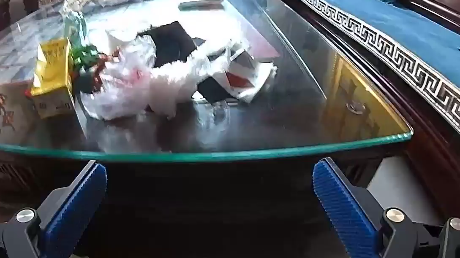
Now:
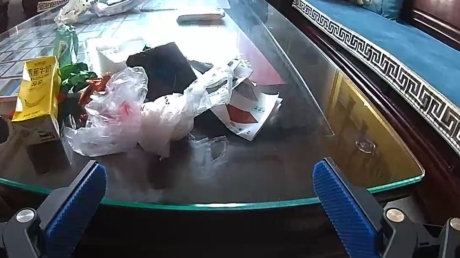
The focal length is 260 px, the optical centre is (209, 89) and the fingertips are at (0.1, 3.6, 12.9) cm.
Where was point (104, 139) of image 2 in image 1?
[117, 101]
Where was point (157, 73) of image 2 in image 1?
[162, 50]
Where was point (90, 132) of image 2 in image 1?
[104, 96]
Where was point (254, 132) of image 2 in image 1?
[252, 95]
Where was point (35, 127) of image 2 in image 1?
[52, 100]
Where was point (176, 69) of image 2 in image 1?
[180, 44]
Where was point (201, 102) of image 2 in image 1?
[203, 67]
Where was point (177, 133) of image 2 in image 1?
[182, 94]
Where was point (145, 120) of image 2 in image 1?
[153, 83]
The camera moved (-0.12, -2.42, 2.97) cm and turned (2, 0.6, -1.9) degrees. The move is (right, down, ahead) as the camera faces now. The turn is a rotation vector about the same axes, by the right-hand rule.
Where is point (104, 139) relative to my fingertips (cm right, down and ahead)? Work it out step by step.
In image 1: (117, 101)
Lens distortion: too large to triangulate
Depth ~ 19.7 cm
Right of the camera ~ -8.6 cm
Down from the camera ~ 4.1 cm
Offset = (right, down, depth) - fingertips = (-8.6, 4.1, 19.7) - (0.1, 3.6, 12.9) = (-8.7, 0.5, 6.8) cm
Between the fingers? no
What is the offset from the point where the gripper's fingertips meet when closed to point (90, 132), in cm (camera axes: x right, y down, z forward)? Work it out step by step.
In image 1: (104, 96)
Lens distortion: too large to triangulate
Depth ~ 19.7 cm
Right of the camera ~ -9.8 cm
Down from the camera ~ 3.5 cm
Offset = (right, down, depth) - fingertips = (-9.8, 3.5, 19.7) - (0.1, 3.6, 12.9) = (-9.9, -0.1, 6.8) cm
Between the fingers? no
